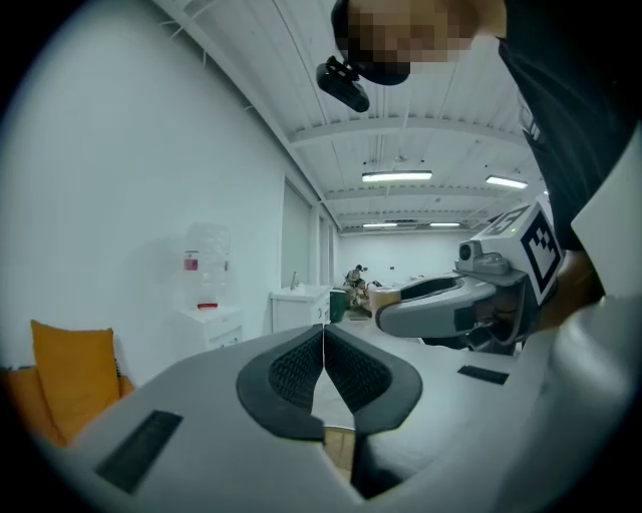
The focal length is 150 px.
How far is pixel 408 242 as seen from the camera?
16.078 ft

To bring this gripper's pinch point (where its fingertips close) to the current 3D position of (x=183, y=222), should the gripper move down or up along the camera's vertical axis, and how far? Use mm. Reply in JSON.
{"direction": "up", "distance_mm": 261}

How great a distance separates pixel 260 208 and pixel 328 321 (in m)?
1.984

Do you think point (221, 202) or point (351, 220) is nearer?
point (221, 202)

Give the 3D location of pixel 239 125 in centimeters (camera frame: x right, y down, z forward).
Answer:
(-77.7, -128.0, 112.0)

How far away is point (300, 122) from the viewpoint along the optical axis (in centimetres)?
159.0

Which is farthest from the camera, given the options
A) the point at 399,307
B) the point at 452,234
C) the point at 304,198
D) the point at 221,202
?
the point at 452,234

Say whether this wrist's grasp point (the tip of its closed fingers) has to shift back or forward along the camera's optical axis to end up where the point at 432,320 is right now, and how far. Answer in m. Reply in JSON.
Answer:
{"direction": "back", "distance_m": 0.018}

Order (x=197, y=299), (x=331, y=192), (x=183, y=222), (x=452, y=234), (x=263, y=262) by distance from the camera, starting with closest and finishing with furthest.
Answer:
(x=197, y=299) < (x=183, y=222) < (x=263, y=262) < (x=331, y=192) < (x=452, y=234)

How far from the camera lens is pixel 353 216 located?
490.8 cm

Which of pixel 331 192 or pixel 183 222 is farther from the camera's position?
pixel 331 192

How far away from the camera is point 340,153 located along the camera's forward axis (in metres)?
2.191

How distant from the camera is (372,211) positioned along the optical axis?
468.0cm

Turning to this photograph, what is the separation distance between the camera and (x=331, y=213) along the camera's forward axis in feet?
14.273

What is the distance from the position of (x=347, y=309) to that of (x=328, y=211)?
2.808 m

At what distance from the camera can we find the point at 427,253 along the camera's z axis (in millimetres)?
4705

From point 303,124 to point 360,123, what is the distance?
0.734 m

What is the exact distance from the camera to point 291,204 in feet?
8.448

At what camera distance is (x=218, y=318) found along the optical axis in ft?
2.245

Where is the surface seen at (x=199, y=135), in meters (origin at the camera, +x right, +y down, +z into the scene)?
(-0.877, -0.885, 0.767)

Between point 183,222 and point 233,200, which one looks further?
point 233,200

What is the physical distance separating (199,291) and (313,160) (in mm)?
2559

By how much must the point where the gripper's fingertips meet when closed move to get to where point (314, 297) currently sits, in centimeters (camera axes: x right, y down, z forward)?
(-5.3, 39.6, 150.5)

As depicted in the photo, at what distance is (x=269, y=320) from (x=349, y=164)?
9.075 ft

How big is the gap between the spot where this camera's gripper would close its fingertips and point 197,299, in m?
0.882

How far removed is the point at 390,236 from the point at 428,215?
147.0 cm

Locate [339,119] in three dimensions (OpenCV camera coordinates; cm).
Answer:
(26.6, -173.1, 154.2)
